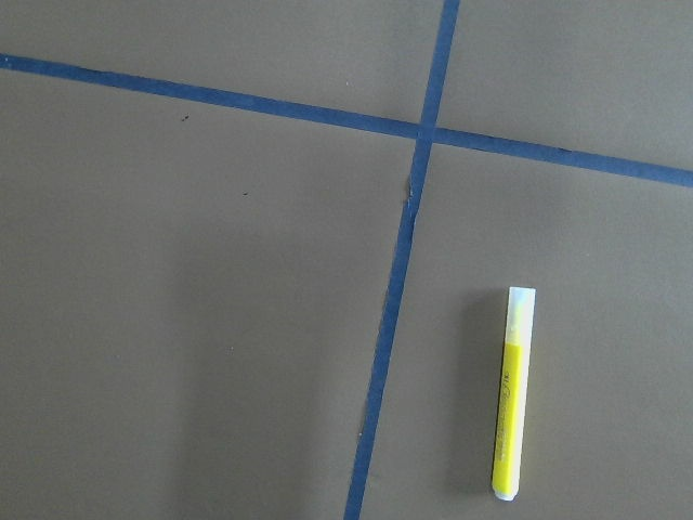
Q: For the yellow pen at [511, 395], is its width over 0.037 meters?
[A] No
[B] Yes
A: A
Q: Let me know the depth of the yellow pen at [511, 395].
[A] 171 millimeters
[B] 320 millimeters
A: B
